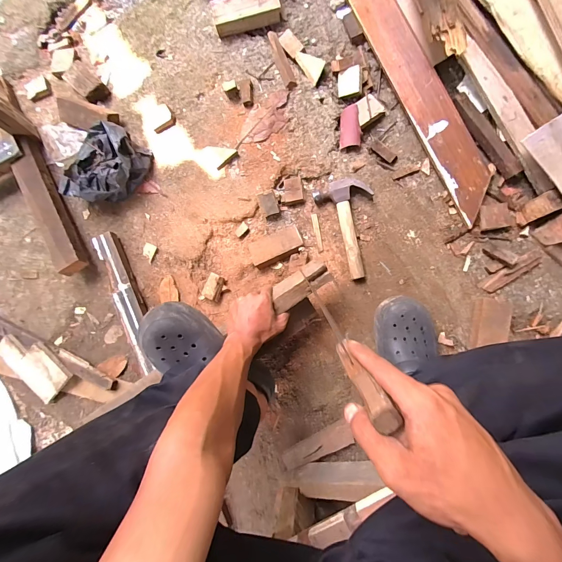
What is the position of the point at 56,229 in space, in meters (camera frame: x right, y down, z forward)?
(-0.507, -0.117, 0.721)

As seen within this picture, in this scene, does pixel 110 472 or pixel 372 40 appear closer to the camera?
pixel 110 472

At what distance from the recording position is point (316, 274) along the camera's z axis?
57.2 cm

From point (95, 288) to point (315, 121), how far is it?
65.6 centimetres

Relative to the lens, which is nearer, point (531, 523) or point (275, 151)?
point (531, 523)

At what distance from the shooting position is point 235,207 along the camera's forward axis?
2.448 feet

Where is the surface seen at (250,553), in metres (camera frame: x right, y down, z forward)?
(-0.035, 0.307, 0.360)

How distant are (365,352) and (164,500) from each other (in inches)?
7.71

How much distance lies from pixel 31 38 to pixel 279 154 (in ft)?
2.51

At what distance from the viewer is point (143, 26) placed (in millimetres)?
809

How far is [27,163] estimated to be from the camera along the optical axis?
2.456ft

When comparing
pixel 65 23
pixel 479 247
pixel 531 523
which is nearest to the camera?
pixel 531 523

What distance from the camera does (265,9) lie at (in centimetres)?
73.7

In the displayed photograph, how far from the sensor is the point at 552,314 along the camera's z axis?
2.152 feet

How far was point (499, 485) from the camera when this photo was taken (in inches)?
7.75

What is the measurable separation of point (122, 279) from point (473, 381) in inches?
27.53

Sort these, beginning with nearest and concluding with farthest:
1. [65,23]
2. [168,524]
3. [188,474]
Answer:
[168,524]
[188,474]
[65,23]

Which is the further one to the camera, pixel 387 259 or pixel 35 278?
pixel 35 278

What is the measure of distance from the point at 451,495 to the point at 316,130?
2.354ft

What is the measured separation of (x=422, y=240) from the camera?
68.8 cm

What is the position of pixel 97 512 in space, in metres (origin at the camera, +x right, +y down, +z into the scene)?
(-0.140, 0.176, 0.244)

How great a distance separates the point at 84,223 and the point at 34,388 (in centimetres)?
40.3

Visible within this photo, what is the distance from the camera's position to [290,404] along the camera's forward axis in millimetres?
702
